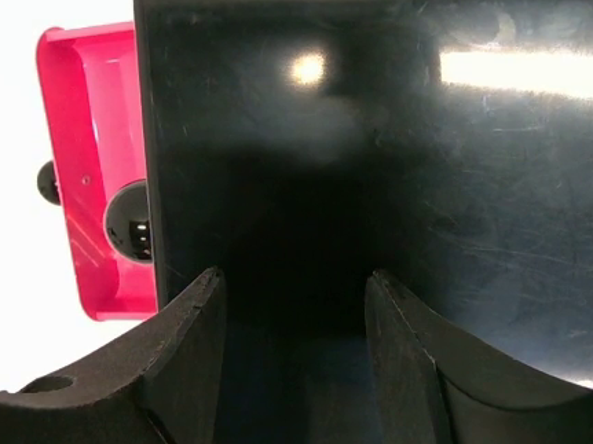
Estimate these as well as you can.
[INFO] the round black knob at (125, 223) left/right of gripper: left
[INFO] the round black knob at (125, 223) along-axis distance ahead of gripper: 0.03 m
